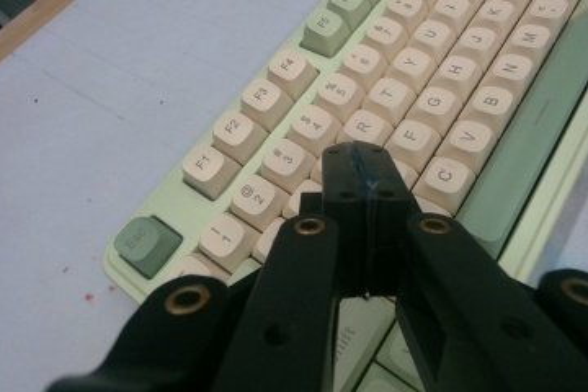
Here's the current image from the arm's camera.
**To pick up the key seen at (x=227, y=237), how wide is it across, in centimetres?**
about 1.8 centimeters

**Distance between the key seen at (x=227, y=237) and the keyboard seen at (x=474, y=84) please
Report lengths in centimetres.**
about 11.6 centimeters

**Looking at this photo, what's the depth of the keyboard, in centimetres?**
about 14.6 centimeters

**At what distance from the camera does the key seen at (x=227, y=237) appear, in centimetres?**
about 12.8 centimeters

